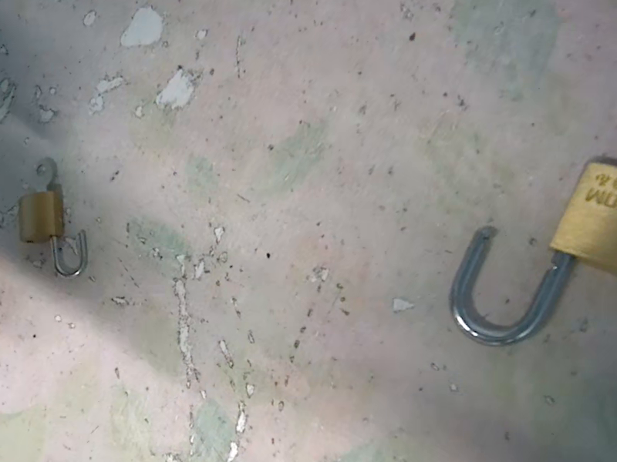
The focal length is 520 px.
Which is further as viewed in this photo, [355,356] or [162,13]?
[162,13]

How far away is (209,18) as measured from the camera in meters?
0.23

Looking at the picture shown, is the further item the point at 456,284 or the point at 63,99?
the point at 63,99

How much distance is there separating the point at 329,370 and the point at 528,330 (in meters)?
0.07

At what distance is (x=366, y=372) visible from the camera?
191mm

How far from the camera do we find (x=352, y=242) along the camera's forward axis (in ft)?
0.66

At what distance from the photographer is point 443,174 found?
199 millimetres

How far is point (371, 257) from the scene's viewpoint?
0.20m

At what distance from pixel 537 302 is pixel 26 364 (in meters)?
0.22

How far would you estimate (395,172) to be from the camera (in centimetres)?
20.3

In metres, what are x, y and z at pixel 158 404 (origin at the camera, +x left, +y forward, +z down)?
(0.064, 0.208, 0.070)

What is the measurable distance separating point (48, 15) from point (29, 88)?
0.116 ft

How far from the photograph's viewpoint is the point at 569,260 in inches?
7.12

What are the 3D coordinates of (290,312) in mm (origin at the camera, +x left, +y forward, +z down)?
(8, 202, 31)

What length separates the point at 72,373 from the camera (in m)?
0.22

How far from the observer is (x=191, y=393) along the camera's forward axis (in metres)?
0.20

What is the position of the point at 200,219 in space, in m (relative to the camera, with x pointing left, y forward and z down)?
(0.046, 0.218, -0.003)

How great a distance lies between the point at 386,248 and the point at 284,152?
5.4 cm

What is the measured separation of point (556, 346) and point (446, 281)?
1.49 inches

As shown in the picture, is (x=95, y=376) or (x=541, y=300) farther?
(x=95, y=376)

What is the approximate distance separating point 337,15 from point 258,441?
6.22 inches

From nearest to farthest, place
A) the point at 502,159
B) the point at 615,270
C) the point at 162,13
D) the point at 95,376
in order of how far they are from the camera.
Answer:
the point at 615,270 → the point at 502,159 → the point at 95,376 → the point at 162,13

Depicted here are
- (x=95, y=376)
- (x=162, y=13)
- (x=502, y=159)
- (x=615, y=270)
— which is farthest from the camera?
(x=162, y=13)
